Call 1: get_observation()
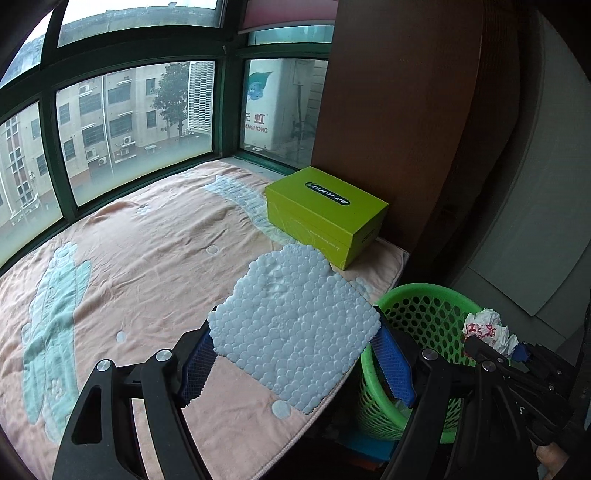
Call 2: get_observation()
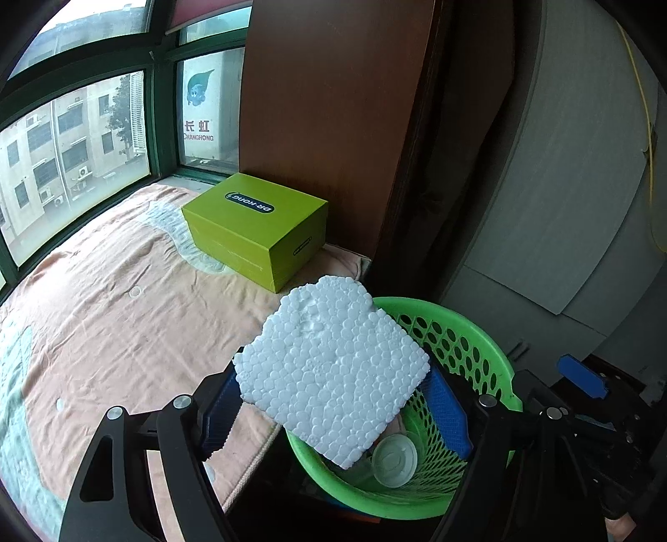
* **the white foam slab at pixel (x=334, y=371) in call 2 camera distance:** 9.1 centimetres
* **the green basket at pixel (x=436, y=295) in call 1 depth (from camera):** 34.2 centimetres
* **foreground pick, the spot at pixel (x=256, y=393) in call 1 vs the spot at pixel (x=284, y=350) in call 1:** The spot at pixel (x=284, y=350) in call 1
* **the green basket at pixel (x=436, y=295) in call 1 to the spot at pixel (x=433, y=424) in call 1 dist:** 36.9 centimetres
